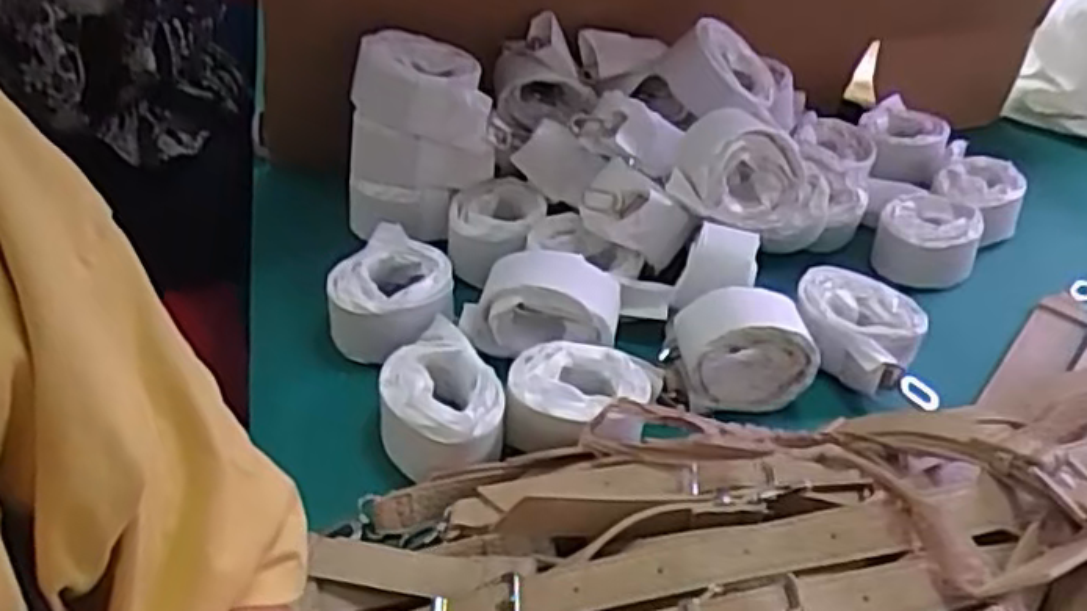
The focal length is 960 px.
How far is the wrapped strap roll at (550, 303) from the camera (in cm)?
66.8
